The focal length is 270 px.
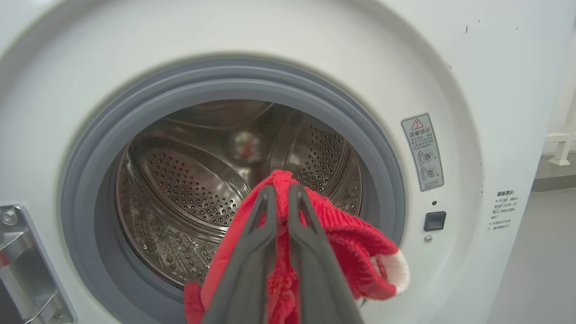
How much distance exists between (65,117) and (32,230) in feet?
0.360

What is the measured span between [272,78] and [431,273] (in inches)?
10.42

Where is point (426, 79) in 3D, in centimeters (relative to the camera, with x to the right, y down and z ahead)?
(10.8, -6.4, 20.7)

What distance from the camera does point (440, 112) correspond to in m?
0.221

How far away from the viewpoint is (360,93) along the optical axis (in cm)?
20.8

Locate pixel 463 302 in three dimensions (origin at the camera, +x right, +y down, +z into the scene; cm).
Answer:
(19.1, 15.2, 29.4)

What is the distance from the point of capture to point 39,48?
0.161m

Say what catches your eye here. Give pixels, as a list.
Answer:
- red fabric [353,242]
- steel drum [188,188]

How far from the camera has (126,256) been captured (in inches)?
11.59

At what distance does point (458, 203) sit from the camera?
0.861ft

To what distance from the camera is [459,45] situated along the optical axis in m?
0.187

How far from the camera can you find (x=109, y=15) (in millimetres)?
162

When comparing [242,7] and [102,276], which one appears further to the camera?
[102,276]

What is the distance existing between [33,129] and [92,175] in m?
0.053

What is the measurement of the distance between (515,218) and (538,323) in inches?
26.00

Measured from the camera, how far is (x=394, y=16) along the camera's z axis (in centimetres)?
17.8

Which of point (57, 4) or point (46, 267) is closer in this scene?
point (57, 4)

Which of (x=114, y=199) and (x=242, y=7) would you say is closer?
(x=242, y=7)
